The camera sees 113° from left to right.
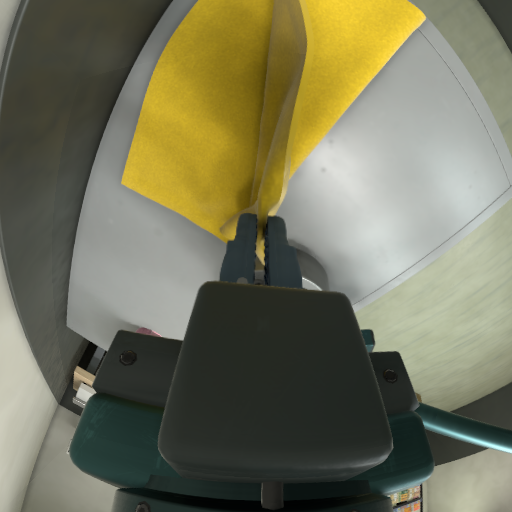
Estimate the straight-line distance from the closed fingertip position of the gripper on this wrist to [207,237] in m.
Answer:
0.160

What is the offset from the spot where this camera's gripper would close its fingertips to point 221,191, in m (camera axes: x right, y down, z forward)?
(-0.039, -0.048, 0.097)

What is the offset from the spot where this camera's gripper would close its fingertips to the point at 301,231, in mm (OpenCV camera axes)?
(49, -9, 125)

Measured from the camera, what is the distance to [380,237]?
0.924ft

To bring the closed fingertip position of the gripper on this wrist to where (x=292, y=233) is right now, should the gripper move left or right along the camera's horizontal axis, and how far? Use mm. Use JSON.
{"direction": "right", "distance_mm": 39}

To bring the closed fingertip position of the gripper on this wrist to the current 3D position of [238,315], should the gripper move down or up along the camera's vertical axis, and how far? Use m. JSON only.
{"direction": "down", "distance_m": 0.029}

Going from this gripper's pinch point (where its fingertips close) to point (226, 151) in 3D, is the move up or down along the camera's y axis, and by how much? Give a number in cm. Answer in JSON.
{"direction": "up", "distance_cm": 8.2}

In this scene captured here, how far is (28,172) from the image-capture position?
0.148 meters

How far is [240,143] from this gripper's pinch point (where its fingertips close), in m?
0.109

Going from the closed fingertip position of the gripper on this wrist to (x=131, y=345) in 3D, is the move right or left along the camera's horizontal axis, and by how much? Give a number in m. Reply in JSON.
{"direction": "left", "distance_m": 0.035}

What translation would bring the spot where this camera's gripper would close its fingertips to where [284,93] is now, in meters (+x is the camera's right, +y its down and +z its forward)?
(0.019, -0.106, 0.005)

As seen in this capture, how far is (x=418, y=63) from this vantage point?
155 mm

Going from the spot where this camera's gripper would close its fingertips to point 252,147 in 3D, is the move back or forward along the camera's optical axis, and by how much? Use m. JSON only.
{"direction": "forward", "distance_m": 0.065}

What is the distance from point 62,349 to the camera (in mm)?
661

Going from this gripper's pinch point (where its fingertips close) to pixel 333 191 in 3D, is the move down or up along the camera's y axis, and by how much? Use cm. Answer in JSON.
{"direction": "up", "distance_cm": 4.7}

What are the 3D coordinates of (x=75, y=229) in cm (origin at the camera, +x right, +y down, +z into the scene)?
(-28.0, -4.1, 33.5)

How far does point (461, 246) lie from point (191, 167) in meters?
1.587

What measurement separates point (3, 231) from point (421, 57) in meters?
0.399

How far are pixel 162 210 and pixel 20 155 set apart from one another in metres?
0.183

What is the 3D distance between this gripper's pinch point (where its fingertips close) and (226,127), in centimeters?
11.9
